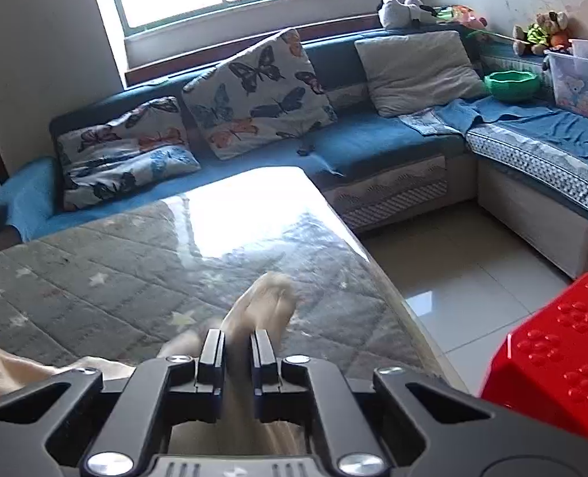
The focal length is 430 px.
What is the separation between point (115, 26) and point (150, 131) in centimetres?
91.0

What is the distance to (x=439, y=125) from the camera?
5.254 ft

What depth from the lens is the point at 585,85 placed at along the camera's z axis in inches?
51.29

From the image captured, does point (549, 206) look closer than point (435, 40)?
Yes

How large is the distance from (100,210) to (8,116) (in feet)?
3.068

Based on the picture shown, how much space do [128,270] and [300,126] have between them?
1.543 metres

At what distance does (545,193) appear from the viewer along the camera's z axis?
116.7 cm

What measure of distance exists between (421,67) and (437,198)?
744 mm

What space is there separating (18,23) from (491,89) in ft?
7.482

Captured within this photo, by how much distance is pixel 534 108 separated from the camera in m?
1.518

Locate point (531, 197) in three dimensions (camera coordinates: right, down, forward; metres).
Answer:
(0.785, -0.132, 1.244)

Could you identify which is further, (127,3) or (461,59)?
(127,3)

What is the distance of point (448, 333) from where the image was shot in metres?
1.142

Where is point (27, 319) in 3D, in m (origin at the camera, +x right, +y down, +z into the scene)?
(-0.270, 0.085, 0.371)

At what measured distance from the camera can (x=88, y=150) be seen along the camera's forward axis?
1.728 meters

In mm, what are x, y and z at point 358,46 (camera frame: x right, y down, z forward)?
(337, -932, 1934)

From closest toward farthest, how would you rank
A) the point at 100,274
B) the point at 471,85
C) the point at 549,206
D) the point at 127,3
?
1. the point at 100,274
2. the point at 549,206
3. the point at 471,85
4. the point at 127,3

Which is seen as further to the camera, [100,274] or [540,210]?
[540,210]

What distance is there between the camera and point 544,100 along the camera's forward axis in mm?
1584

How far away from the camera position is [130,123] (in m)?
1.764

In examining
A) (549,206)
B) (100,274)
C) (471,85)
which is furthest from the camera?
(471,85)

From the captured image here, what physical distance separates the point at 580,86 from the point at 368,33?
1.106m

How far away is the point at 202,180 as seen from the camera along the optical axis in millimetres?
1569
